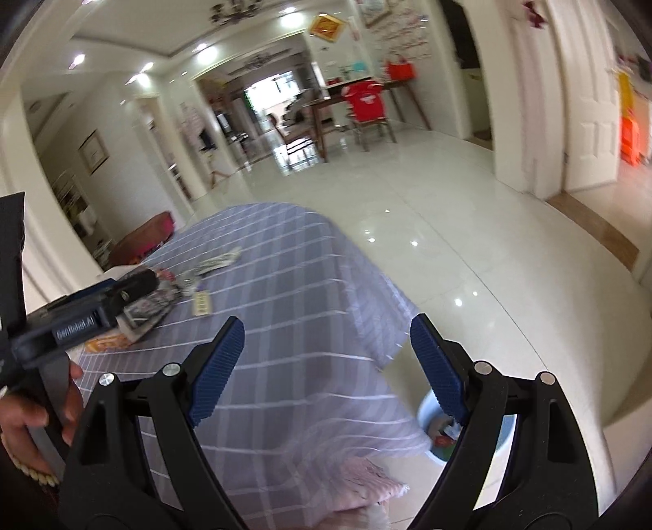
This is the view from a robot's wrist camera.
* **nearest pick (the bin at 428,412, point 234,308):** point 234,308
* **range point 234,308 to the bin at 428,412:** 0.58m
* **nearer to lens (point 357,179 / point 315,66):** point 357,179
